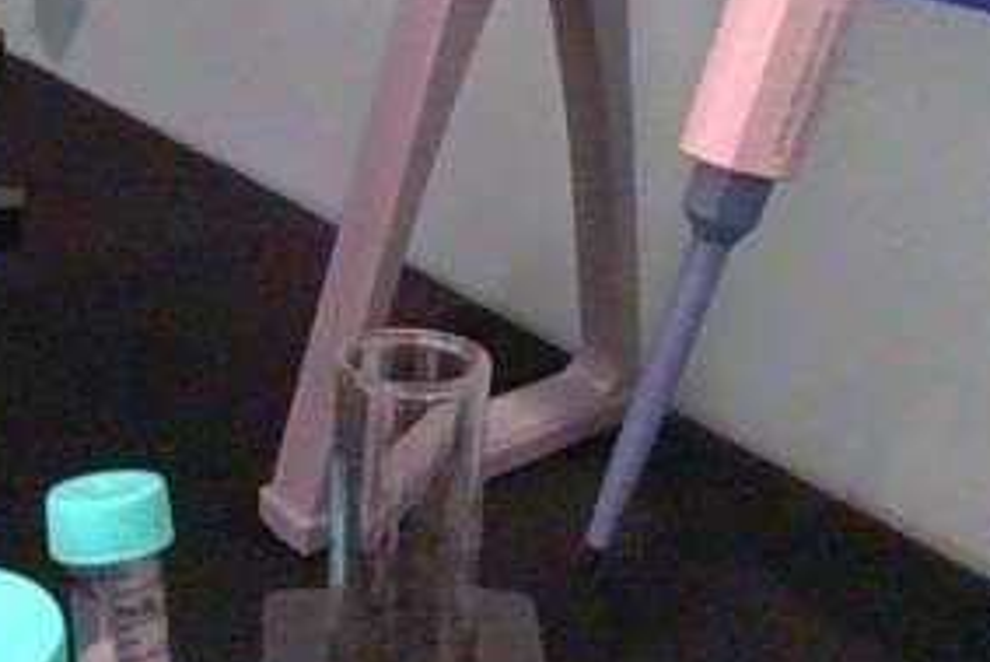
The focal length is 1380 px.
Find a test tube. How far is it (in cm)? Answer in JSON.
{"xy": [418, 607], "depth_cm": 14.0}
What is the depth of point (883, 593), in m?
0.432
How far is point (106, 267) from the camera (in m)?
0.631
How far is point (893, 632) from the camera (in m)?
0.416
